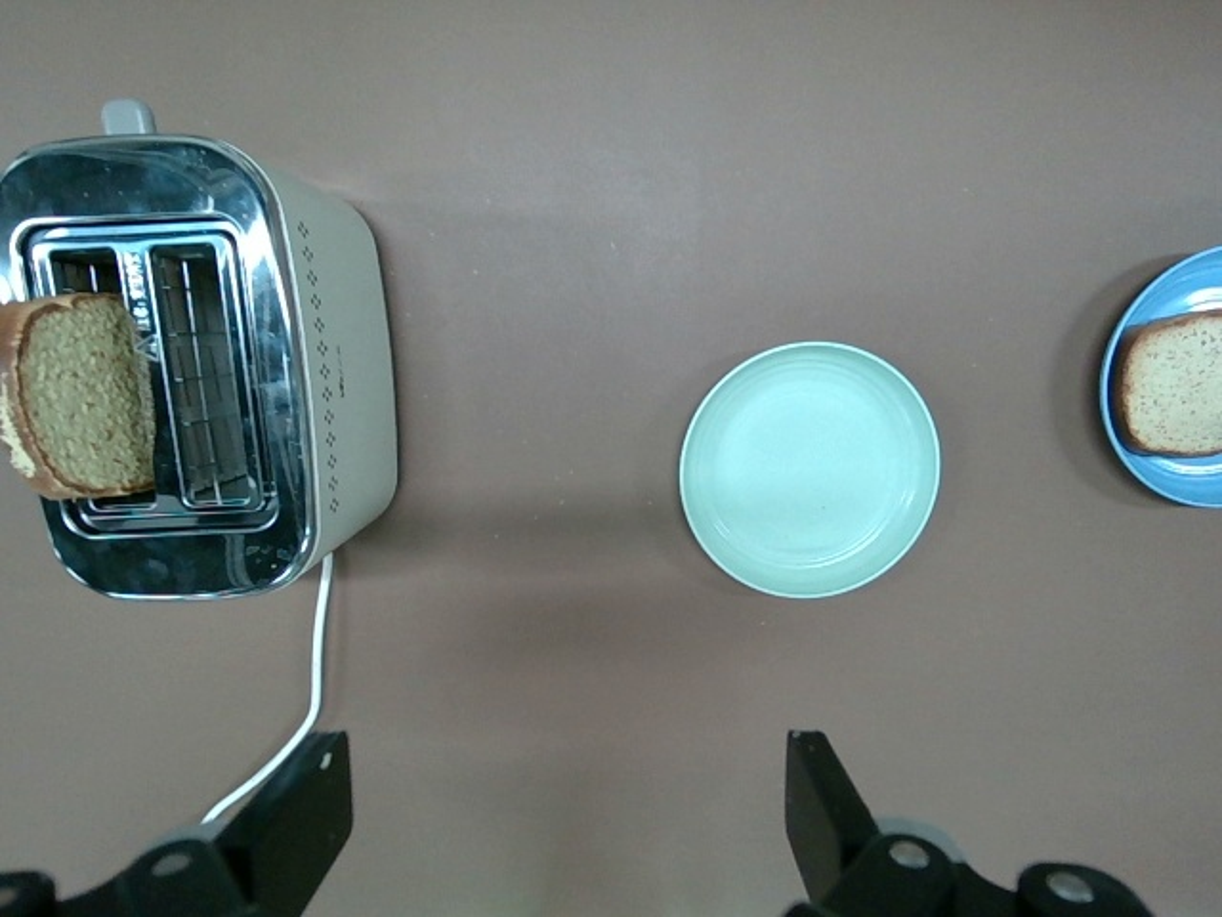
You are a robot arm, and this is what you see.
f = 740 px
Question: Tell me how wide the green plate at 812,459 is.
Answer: 7.8 inches or so.

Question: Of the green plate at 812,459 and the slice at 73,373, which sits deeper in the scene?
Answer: The more distant is the green plate.

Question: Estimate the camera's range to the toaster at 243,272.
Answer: Around 15.1 inches.

